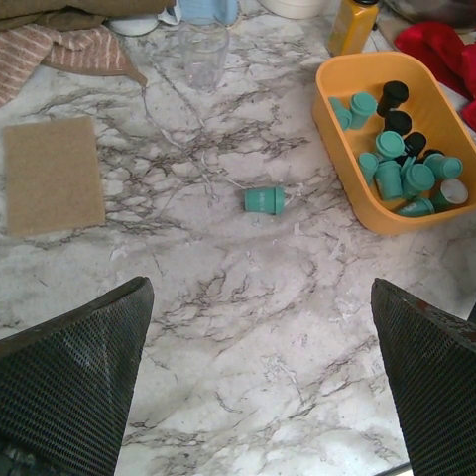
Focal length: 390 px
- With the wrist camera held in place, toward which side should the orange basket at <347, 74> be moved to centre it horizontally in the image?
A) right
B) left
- B)
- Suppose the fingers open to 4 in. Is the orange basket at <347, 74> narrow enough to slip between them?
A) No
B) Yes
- A)
